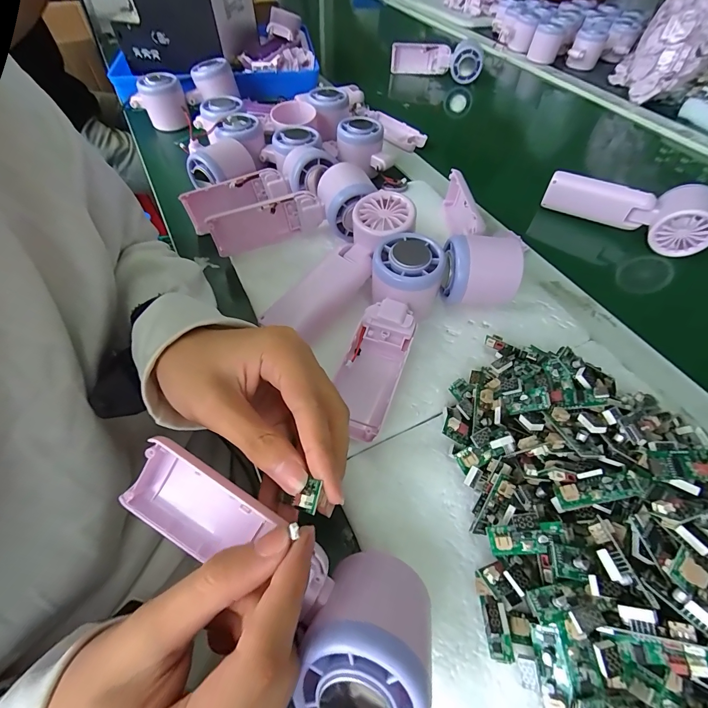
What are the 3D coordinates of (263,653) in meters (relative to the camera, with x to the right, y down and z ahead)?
(-0.031, 0.104, 0.123)

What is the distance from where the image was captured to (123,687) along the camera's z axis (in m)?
0.13

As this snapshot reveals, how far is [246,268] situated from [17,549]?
0.26 metres

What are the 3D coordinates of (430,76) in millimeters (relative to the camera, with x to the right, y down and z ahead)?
(142, -516, 660)

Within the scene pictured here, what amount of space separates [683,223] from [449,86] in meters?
0.49

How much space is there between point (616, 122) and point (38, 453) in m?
0.88

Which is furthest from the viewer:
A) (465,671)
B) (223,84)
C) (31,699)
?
(223,84)

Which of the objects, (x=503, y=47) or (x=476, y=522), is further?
(x=503, y=47)

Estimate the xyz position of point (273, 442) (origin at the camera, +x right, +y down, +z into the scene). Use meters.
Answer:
(-0.040, 0.044, 0.178)

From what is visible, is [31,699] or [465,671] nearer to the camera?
[31,699]

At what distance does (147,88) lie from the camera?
1.572 feet

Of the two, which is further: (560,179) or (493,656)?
(560,179)

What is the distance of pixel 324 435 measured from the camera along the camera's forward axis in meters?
0.17

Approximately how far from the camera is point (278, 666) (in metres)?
0.12

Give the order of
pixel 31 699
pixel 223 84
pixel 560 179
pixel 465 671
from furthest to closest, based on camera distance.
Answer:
1. pixel 223 84
2. pixel 560 179
3. pixel 465 671
4. pixel 31 699

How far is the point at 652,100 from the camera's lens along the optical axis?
587 millimetres

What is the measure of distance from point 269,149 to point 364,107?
0.693ft

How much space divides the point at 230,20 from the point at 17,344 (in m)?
0.58

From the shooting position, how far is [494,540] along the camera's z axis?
0.629 ft

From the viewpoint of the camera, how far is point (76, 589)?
0.774 feet

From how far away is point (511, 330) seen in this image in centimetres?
30.3

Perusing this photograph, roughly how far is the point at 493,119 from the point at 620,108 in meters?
0.37

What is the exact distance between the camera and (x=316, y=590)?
0.16 m
